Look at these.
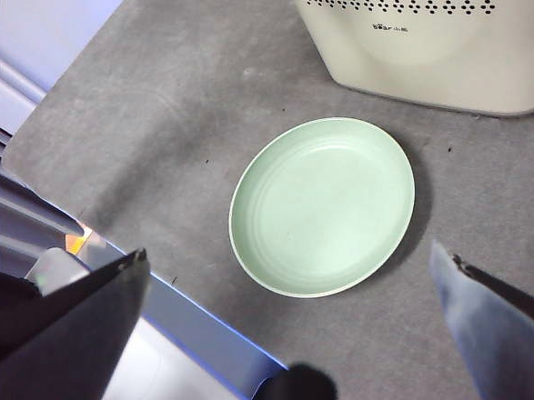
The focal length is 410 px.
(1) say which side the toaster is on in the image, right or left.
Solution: right
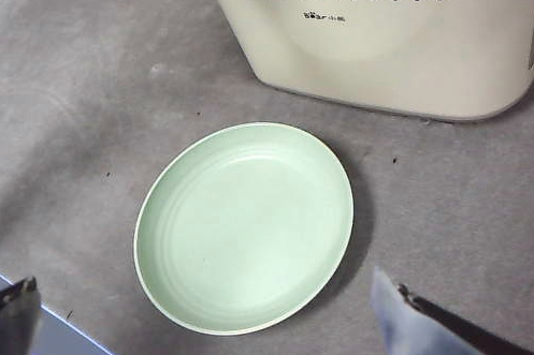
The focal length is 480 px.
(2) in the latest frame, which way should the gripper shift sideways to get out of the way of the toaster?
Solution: left
